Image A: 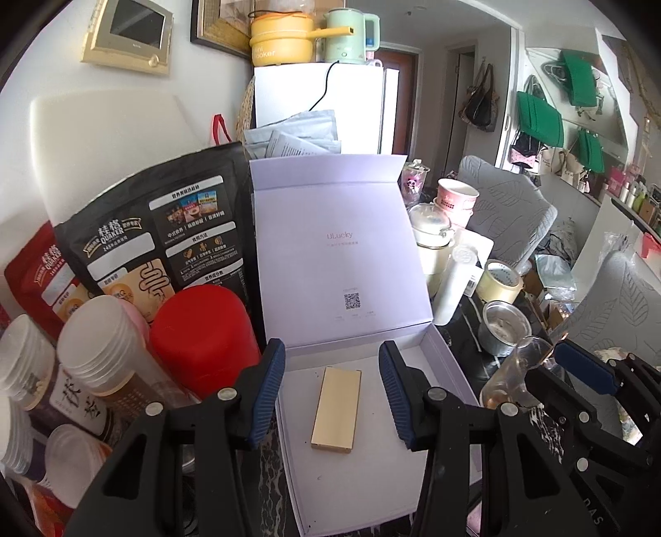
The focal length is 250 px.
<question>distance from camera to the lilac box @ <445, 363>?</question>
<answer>11.8 in.</answer>
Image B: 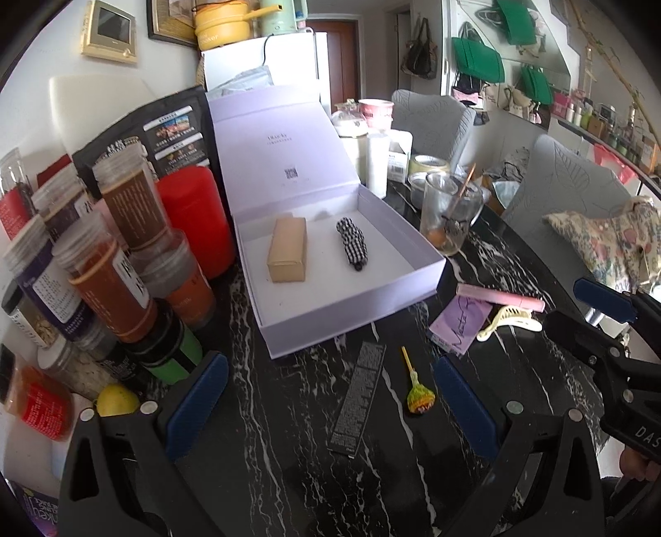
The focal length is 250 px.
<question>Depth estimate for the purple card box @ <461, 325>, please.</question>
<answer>10.3 in.</answer>
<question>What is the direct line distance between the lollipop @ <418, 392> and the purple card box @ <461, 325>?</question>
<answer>4.1 in.</answer>
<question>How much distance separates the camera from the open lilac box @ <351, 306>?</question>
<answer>10.1 in.</answer>
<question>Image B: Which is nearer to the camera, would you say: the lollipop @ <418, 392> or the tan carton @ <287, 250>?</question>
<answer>The lollipop.</answer>
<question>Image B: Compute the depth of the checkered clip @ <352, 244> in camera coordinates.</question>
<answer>13.8 in.</answer>
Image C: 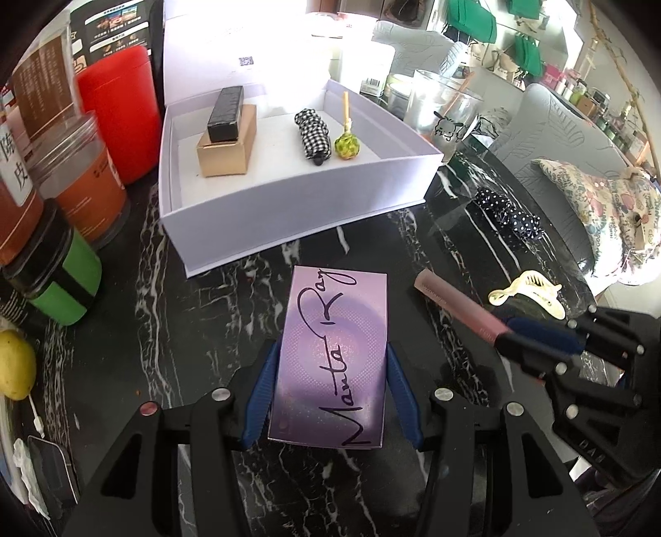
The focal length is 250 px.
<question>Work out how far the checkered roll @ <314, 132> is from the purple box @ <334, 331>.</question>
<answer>8.3 in.</answer>
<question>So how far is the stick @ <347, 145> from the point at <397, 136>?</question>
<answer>2.1 in.</answer>
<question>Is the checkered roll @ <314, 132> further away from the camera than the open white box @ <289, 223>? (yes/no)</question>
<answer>Yes.</answer>
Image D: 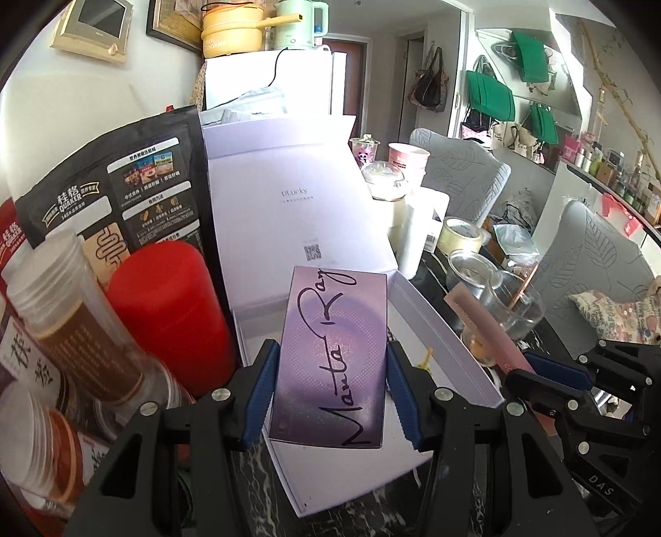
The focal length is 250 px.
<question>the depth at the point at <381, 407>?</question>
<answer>4.0 in.</answer>
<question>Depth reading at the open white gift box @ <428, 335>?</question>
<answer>11.8 in.</answer>
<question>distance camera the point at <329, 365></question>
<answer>4.3 in.</answer>
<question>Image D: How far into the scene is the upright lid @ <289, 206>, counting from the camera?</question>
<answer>12.5 in.</answer>
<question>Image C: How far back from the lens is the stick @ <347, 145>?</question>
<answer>9.0 in.</answer>
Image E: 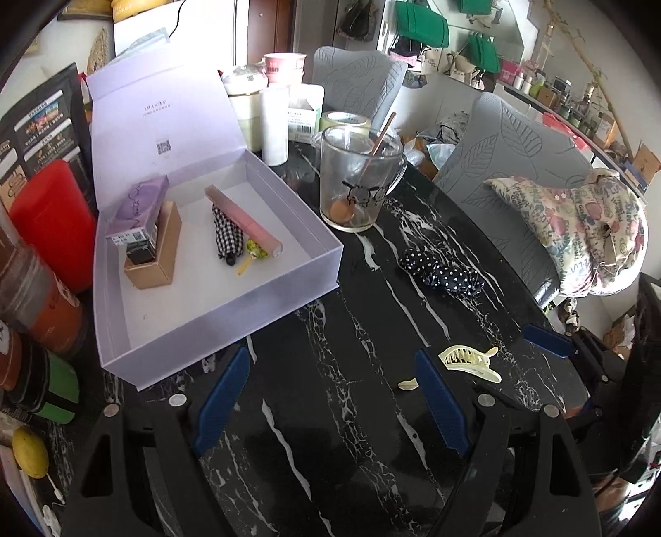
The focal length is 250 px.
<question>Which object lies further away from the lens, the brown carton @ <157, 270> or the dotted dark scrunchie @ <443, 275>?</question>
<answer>The dotted dark scrunchie.</answer>
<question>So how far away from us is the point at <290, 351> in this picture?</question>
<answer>8.3 in.</answer>
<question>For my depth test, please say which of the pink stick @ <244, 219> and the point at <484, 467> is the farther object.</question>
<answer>The pink stick @ <244, 219>.</answer>
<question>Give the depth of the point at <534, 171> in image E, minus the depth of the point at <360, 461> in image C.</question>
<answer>9.7 in.</answer>
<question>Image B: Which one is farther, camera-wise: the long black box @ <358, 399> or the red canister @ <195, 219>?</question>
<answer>The red canister.</answer>
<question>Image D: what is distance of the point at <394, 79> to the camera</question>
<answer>89.0 in.</answer>
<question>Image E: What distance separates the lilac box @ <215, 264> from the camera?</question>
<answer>9.9 in.</answer>
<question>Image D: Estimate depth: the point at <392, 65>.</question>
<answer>85.1 in.</answer>
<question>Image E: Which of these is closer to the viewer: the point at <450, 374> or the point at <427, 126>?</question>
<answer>The point at <450, 374>.</answer>
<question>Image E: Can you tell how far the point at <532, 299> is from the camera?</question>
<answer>10.8 in.</answer>
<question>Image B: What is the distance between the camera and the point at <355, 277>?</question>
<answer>13.3 in.</answer>
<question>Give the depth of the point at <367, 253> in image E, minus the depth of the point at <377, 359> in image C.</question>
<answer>6.9 in.</answer>
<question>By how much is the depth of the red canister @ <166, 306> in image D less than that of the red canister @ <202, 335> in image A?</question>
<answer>1.3 in.</answer>
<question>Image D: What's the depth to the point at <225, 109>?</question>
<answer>15.7 in.</answer>
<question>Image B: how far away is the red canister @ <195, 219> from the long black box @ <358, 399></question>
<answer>10.8 in.</answer>
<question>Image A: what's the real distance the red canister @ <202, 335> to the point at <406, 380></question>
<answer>6.8 in.</answer>
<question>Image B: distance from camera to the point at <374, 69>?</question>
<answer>97.5 in.</answer>
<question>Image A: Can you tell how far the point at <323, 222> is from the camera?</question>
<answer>13.4 in.</answer>
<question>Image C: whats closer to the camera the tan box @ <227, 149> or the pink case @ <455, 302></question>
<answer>The pink case.</answer>
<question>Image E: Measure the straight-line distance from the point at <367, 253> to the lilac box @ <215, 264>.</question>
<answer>6.7 in.</answer>
